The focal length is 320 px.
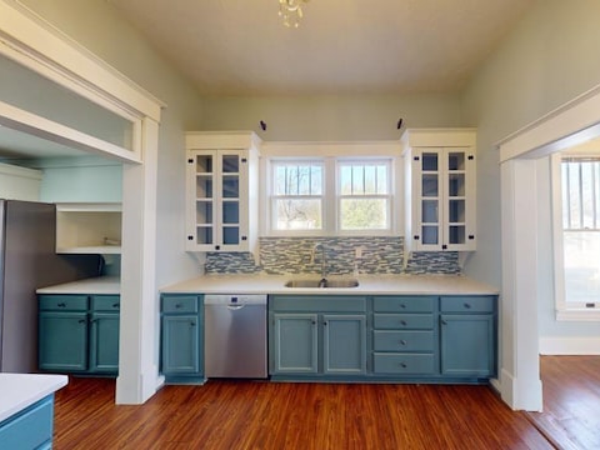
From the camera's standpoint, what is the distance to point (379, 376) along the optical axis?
111 inches

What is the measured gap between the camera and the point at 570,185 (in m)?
3.36

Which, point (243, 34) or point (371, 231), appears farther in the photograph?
point (371, 231)

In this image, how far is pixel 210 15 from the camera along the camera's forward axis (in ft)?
7.80

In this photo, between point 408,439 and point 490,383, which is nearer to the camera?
point 408,439

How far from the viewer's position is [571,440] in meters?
1.92

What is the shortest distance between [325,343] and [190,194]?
79.0 inches

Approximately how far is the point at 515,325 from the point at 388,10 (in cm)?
252

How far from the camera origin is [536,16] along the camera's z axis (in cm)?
198

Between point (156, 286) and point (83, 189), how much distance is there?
2.04m

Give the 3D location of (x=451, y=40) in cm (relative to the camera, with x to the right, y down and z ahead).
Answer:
(123, -149, 246)

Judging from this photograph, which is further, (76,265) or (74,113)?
(76,265)

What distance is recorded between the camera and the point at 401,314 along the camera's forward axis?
110 inches

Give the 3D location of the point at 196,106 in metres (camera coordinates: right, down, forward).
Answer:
(-1.09, -1.29, 3.67)

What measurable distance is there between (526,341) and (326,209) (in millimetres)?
2225

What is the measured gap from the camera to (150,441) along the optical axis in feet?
7.40

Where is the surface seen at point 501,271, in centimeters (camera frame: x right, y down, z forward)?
(170, 39, 251)

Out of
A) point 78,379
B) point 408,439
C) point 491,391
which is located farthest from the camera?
point 78,379

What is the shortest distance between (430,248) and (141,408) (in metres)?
2.85

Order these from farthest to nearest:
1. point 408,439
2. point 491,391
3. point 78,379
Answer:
1. point 78,379
2. point 491,391
3. point 408,439

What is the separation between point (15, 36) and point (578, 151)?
479cm

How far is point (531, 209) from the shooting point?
229 centimetres

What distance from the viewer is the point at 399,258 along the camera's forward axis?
11.5ft
